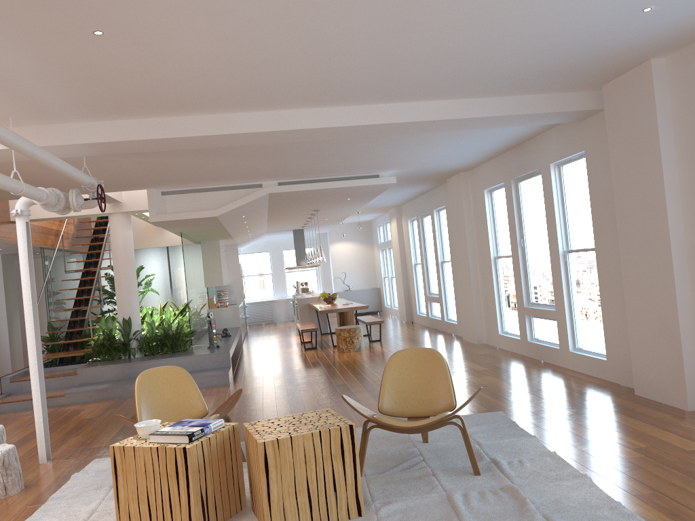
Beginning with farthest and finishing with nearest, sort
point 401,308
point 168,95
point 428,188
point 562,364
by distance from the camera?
point 401,308 > point 428,188 > point 562,364 > point 168,95

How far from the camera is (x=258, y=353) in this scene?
11.1 m

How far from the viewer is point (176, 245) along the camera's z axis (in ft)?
44.1

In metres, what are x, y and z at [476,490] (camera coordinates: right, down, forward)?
(0.76, 1.35, 3.53)

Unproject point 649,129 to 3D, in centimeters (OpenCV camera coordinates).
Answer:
(244, -106, 487)

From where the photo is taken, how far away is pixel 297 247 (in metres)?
15.6

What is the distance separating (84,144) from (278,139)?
1.64 m

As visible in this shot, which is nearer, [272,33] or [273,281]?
[272,33]

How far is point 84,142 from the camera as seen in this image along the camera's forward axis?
4.95 metres

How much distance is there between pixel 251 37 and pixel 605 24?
2.28m

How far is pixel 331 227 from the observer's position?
1619 cm

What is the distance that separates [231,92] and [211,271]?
8.70 metres

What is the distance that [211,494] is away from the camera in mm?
3347

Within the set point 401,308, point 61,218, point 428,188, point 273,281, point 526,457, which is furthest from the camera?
point 273,281

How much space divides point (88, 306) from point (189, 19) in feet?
23.6

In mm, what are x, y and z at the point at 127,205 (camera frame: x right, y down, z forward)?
(-3327, -836, 9093)

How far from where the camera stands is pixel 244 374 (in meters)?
8.73

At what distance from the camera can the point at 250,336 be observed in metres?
14.3

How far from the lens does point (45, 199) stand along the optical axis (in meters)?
5.09

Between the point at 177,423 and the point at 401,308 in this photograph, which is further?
the point at 401,308

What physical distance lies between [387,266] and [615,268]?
34.7 ft

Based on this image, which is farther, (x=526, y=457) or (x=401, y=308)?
(x=401, y=308)

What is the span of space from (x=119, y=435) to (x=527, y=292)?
203 inches
